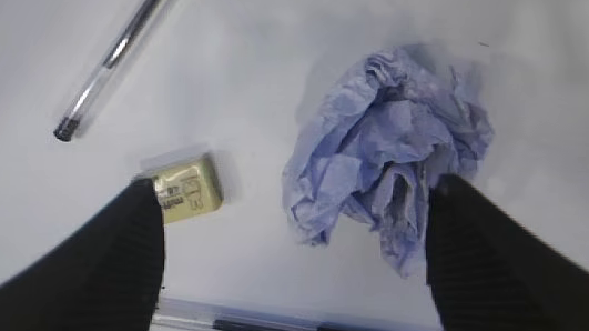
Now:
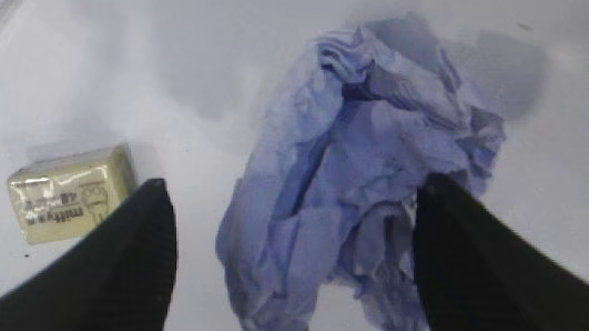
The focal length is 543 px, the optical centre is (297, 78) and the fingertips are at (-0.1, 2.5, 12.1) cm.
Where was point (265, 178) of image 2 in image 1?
[314, 128]
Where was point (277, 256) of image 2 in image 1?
[313, 177]
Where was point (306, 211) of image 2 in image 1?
[336, 155]
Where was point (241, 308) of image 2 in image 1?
[285, 202]
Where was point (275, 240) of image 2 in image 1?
[313, 167]
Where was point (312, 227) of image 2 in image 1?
[338, 164]
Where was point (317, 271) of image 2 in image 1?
[338, 192]
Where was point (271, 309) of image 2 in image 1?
[303, 207]
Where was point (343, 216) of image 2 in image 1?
[363, 166]
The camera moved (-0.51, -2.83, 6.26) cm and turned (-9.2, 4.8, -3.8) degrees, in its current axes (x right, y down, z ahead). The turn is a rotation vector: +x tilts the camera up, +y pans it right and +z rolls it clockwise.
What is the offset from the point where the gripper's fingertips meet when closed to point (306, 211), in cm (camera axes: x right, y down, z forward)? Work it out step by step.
In image 1: (336, 155)
Lens distortion: small
Without the rotation = (336, 155) rotated by (9.2, -4.8, 3.8) degrees = (288, 68)
Disparity in y = 68 - 211 = -143 px
Pixels from centre = 68 - 78 = -10 px
Depth = (focal length * move down - pixels from centre * move ahead) / disparity = (543 * (-2.83) - (-10) * 6.26) / (-143) = (-1536.69 - (-62.6)) / (-143) = -1474.09 / (-143) = 10.3 cm
Right of the camera = (x - centre x) * depth / focal length = (306 - 297) * 10.3 / 543 = 0.2 cm
Down from the camera = (y - centre y) * depth / focal length = (211 - 78) * 10.3 / 543 = 2.5 cm
From the fingertips = (right, down, depth) - fingertips = (0.2, 2.5, 10.3) - (-0.1, 2.5, 12.1) = (0.3, 0.0, -1.8) cm
If I closed now, would that point be between the fingertips? yes
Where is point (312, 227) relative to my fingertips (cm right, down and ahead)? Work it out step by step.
In image 1: (338, 164)
Lens distortion: small
Without the rotation = (338, 164) rotated by (9.2, -4.8, 3.8) degrees = (289, 77)
Disparity in y = 77 - 227 = -150 px
Pixels from centre = 77 - 78 = -1 px
Depth = (focal length * move down - pixels from centre * move ahead) / disparity = (543 * (-2.83) - (-1) * 6.26) / (-150) = (-1536.69 - (-6.26)) / (-150) = -1530.43 / (-150) = 10.2 cm
Right of the camera = (x - centre x) * depth / focal length = (312 - 297) * 10.2 / 543 = 0.3 cm
Down from the camera = (y - centre y) * depth / focal length = (227 - 78) * 10.2 / 543 = 2.8 cm
From the fingertips = (right, down, depth) - fingertips = (0.3, 2.8, 10.2) - (-0.1, 2.5, 12.1) = (0.4, 0.3, -1.9) cm
If I closed now, would that point be between the fingertips? yes
